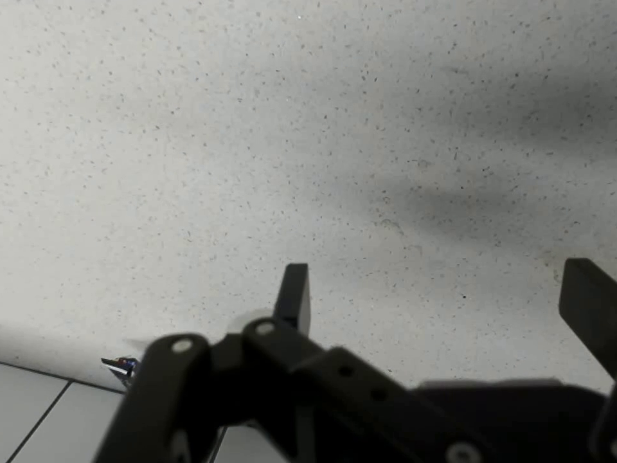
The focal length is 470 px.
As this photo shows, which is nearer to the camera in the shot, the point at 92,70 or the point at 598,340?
the point at 598,340

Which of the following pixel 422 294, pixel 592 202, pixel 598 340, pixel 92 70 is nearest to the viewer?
pixel 598 340

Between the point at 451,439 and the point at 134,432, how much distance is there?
56 millimetres

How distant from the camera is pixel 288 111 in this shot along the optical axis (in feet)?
1.14

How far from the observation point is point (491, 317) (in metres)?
0.40

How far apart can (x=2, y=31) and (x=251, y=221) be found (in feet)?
0.75

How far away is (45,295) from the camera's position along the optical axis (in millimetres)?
528

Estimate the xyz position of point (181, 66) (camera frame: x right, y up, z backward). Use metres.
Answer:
(-0.091, 0.119, -0.349)

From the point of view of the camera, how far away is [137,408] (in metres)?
0.09

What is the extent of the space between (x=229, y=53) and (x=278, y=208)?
0.12m

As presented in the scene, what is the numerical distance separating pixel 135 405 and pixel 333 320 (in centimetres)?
36.4

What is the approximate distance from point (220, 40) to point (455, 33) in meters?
0.16

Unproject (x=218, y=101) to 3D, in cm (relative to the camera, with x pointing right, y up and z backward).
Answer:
(-6.6, 9.6, -35.6)

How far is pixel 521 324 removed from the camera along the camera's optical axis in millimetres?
400

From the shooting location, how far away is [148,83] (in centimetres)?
36.3

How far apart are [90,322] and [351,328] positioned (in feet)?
0.96

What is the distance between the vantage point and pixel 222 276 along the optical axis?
1.481 feet

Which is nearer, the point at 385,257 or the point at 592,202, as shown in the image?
the point at 592,202

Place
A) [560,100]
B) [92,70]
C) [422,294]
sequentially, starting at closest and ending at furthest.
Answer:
1. [560,100]
2. [92,70]
3. [422,294]

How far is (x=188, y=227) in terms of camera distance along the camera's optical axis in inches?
16.88

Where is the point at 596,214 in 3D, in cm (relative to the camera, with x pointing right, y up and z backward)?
(21.1, 1.3, -33.0)

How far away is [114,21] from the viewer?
1.126 ft

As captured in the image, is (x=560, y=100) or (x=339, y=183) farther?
(x=339, y=183)
